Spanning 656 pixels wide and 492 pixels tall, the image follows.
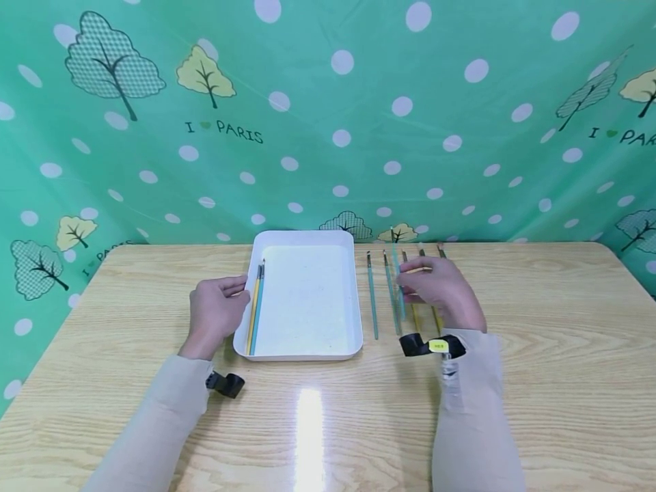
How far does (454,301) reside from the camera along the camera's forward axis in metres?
0.374

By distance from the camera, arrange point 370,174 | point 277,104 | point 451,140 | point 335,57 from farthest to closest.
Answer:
point 370,174 → point 451,140 → point 277,104 → point 335,57

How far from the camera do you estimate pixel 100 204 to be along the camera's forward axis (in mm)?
572

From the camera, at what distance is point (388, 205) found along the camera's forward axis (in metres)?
0.553

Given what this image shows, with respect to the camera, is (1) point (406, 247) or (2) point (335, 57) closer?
(2) point (335, 57)

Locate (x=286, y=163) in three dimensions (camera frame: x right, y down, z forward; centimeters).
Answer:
(-6.2, -13.9, 48.3)

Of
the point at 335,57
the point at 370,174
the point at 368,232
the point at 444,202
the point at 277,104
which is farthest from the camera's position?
the point at 368,232

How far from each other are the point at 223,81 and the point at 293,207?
235 millimetres

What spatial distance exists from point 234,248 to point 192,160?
0.700ft

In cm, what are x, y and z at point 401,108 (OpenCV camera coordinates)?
(9.5, -19.8, 41.3)

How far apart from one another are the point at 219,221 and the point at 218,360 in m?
0.269

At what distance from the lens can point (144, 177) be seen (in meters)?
0.507

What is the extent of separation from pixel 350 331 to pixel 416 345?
0.150 metres

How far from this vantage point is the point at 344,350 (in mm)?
484

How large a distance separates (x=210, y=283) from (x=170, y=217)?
21.7 centimetres

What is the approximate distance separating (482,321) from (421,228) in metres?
0.271

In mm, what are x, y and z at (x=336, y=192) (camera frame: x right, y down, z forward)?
(14, -97, 526)

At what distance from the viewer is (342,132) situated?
438 millimetres

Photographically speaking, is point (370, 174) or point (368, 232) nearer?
point (370, 174)

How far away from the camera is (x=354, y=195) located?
1.745ft

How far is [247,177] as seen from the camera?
0.518 m

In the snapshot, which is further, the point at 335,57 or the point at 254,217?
the point at 254,217

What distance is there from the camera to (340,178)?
50.2 cm
